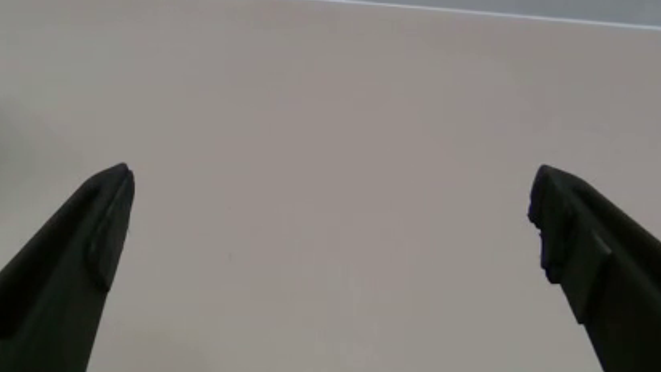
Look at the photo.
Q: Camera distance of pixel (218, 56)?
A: 55 centimeters, roughly.
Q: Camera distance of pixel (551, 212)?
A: 12 centimeters, roughly.
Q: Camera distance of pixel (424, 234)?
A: 38 centimeters, roughly.
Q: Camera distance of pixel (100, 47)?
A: 57 centimeters, roughly.
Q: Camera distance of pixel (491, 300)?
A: 34 centimeters, roughly.
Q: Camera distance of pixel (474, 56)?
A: 56 centimeters, roughly.
